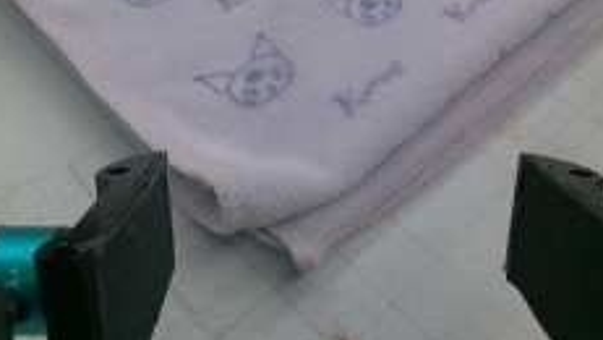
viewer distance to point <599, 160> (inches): 7.1
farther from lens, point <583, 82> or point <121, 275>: point <583, 82>
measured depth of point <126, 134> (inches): 7.0
